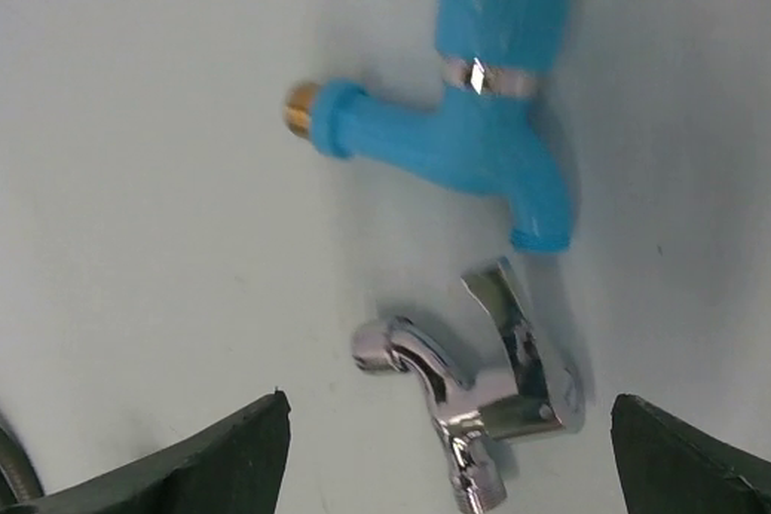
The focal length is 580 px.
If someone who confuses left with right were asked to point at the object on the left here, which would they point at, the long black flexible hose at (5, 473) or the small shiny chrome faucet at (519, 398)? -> The small shiny chrome faucet.
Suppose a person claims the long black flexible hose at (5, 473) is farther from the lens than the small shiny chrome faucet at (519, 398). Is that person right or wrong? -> Right.
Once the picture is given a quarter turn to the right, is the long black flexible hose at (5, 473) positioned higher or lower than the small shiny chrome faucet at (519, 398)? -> Higher.
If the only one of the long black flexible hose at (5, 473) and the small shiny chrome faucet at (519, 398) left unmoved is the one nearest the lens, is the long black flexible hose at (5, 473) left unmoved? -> No.
